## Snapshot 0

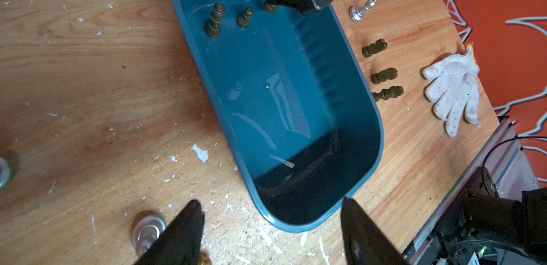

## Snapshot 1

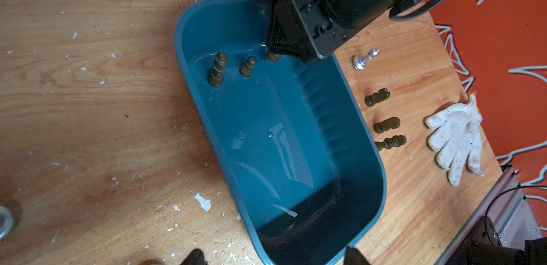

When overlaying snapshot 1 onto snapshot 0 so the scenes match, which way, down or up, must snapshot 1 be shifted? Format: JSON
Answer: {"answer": "up"}
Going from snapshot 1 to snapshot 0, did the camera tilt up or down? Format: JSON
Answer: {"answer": "down"}
